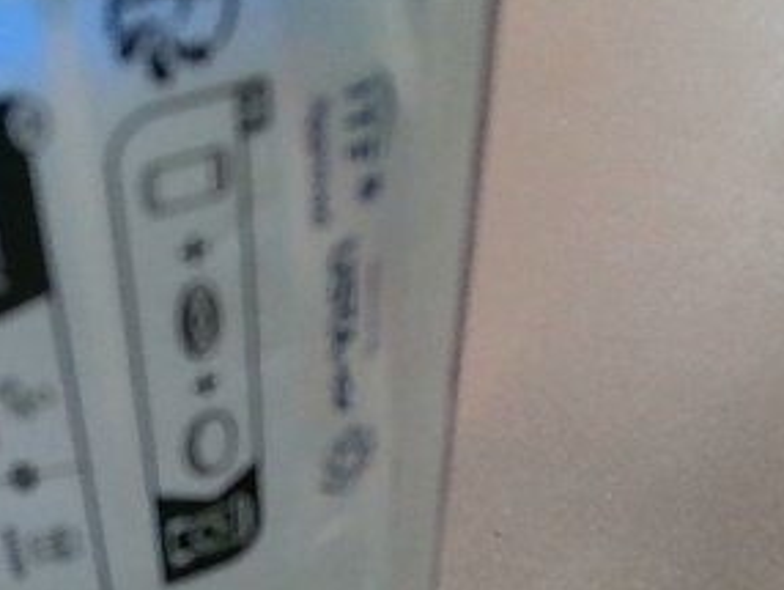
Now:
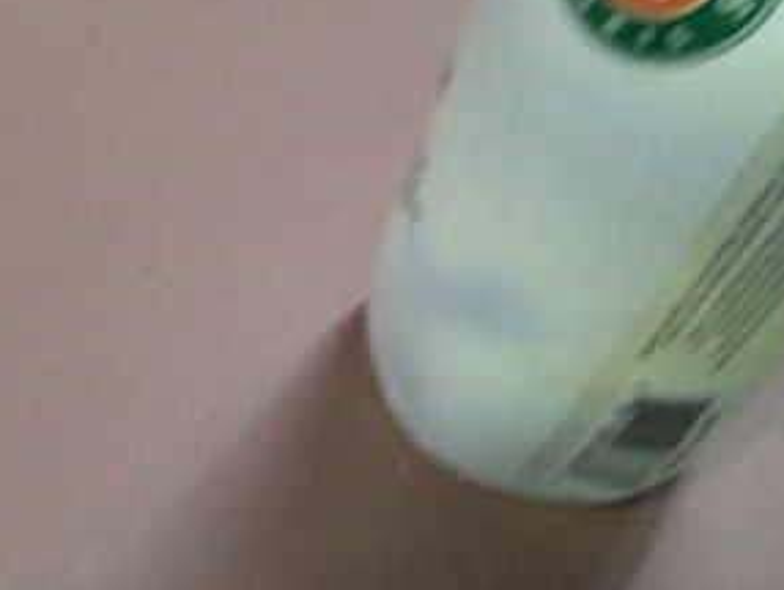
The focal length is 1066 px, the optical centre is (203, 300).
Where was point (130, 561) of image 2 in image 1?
out of view
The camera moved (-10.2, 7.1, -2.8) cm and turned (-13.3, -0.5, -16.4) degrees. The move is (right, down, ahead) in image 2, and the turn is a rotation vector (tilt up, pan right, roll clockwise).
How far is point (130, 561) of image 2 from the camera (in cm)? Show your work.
Match in image 1: out of view, so can't triangulate
Estimated depth ≈ 18.8 cm
